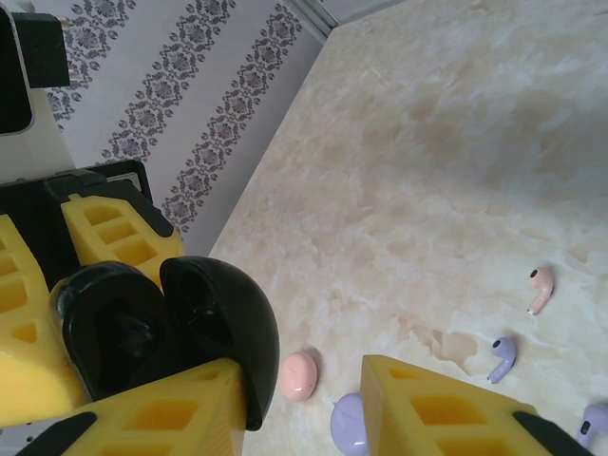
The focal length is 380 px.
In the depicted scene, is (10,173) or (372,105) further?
(372,105)

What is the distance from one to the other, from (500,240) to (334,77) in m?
0.449

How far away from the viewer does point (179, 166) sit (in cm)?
71.8

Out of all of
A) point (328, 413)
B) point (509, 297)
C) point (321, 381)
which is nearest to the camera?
point (509, 297)

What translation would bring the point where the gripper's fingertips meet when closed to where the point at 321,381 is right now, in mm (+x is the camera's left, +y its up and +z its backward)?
(-17, -115, -281)

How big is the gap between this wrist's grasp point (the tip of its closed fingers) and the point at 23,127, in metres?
0.125

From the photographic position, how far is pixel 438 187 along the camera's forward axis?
0.370m

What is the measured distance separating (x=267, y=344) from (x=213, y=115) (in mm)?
713

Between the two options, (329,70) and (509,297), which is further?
(329,70)

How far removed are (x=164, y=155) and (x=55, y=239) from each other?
60.2cm

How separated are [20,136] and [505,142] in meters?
0.350

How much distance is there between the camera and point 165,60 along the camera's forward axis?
26.13 inches

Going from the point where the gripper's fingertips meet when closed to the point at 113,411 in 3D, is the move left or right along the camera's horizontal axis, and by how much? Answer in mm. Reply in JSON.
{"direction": "left", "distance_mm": 34}

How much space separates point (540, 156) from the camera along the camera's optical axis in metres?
0.304

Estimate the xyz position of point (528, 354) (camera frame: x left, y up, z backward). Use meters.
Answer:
(-0.151, -0.083, -0.250)

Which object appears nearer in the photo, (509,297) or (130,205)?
(130,205)

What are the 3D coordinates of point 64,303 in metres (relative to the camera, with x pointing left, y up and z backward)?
(0.049, -0.015, -0.075)

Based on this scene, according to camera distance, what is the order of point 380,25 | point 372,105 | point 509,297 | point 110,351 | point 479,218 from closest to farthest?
point 110,351 → point 509,297 → point 479,218 → point 372,105 → point 380,25

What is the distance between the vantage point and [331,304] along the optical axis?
411mm

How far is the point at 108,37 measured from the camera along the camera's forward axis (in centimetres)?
61.2

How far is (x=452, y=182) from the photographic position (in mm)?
359

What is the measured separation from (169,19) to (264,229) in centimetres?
41.3

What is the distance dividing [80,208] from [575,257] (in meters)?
0.293

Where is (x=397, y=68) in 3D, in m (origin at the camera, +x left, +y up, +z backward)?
(-0.128, 0.224, -0.511)

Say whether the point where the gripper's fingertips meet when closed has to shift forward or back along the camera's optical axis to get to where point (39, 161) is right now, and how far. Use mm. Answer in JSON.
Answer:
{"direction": "forward", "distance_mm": 48}

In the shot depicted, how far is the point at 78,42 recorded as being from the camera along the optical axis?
1.946 ft

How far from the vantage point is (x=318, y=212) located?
1.651ft
